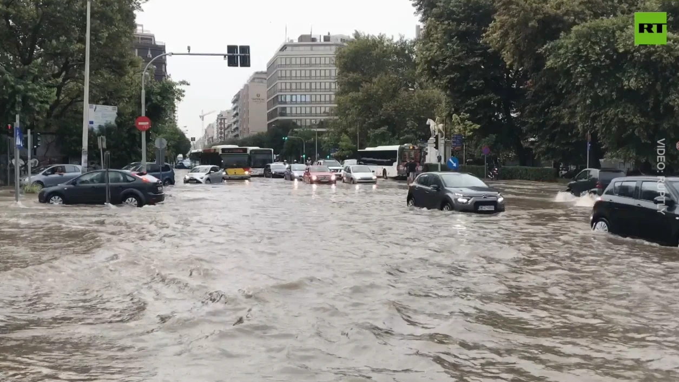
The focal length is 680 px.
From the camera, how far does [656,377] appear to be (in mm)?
5455

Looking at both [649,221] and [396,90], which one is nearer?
[649,221]

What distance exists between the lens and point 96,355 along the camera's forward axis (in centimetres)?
596

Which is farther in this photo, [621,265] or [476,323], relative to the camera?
[621,265]

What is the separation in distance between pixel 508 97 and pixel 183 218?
3594 cm

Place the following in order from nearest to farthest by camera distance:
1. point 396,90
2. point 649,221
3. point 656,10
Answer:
1. point 649,221
2. point 656,10
3. point 396,90

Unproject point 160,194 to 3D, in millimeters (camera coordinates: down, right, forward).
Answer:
(121, -6137, 23155)

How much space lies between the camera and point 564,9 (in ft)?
129

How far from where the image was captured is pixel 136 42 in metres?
57.8

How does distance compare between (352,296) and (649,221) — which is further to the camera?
(649,221)

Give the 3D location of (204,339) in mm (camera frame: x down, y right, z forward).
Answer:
(1441, -1312, 6557)

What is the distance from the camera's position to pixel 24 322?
726cm

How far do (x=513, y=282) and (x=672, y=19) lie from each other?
31.0 m

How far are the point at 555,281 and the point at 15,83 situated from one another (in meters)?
33.3

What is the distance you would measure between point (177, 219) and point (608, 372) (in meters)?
14.3

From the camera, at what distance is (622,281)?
9615mm

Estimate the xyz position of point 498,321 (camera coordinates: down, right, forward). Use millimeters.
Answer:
(1406, 1713, 7316)

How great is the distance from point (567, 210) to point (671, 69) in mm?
15068

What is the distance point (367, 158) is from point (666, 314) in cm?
5470

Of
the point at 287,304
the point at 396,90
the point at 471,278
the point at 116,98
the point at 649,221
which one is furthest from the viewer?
the point at 396,90

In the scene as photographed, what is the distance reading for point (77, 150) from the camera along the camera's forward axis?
44.5 metres

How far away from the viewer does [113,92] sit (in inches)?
1765

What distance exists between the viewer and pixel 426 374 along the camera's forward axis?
5500mm
